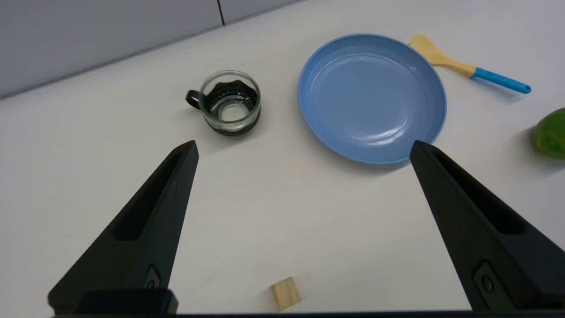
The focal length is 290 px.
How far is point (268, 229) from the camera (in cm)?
34.7
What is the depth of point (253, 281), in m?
0.33
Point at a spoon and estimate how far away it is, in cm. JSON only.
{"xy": [468, 68], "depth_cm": 41.8}
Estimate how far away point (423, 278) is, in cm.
33.1
